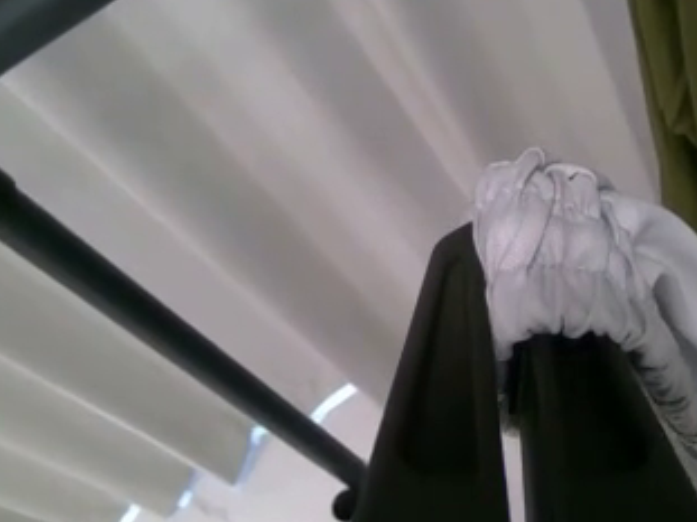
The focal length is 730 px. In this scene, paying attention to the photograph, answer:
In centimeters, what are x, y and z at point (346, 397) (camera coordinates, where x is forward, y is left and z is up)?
(152.6, 0.0, -28.4)

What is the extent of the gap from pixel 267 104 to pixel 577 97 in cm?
47.2

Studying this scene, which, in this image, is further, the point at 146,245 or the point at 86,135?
the point at 146,245

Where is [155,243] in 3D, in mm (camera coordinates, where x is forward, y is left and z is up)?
(1151, 288, 27)

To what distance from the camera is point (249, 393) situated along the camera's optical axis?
1.510ft

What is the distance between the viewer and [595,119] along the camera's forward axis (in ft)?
3.742

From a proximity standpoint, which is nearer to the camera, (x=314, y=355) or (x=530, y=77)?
(x=530, y=77)

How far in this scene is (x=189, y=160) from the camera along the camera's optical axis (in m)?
1.072

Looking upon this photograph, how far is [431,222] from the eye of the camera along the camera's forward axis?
122.9 centimetres

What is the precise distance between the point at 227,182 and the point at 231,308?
0.260 meters

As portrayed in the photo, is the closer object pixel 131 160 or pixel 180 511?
pixel 131 160

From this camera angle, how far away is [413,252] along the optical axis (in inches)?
50.32

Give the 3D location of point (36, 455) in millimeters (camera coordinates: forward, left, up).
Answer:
(1399, 563, -357)

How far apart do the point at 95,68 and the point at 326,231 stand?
0.434 metres

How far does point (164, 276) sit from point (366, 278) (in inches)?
13.54

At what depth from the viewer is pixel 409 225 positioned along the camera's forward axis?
4.065 feet

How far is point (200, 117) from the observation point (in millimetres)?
1037

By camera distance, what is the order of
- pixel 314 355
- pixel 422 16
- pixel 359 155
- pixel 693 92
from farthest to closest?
pixel 314 355 > pixel 359 155 > pixel 422 16 > pixel 693 92

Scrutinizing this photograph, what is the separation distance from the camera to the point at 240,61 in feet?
3.236

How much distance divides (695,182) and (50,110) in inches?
30.29

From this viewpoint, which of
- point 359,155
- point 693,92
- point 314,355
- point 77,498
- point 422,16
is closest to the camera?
point 693,92

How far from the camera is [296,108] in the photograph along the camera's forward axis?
3.435 feet

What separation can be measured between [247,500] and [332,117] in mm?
851
